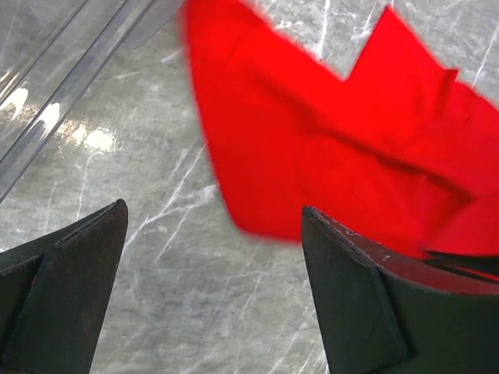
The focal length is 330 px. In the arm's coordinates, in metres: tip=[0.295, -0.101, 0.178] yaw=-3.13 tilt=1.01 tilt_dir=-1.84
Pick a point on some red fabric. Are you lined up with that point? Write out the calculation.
Red fabric: at (389, 148)
Going straight down, the gripper lands at: (147, 203)
Offset right in the picture ≈ 0.275 m
Offset up in the picture ≈ 0.066 m
Picture right, in the arm's axes = (cos(yaw), sin(yaw)) = (cos(-3.13), sin(-3.13)) = (-1.000, -0.012)
Picture up, in the arm's axes = (-sin(yaw), cos(yaw)) = (0.012, -1.000)
Move = offset right * picture right + offset up * picture up = 0.275 * (-1.000, -0.012) + 0.066 * (0.012, -1.000) = (-0.274, -0.069) m
Target = tip + move = (0.295, -0.101) + (-0.274, -0.069) = (0.021, -0.170) m
Length of the move = sqrt((-0.274)^2 + (-0.069)^2) = 0.283 m
Lined up (within 0.02 m)? 0.283 >= 0.02, so no
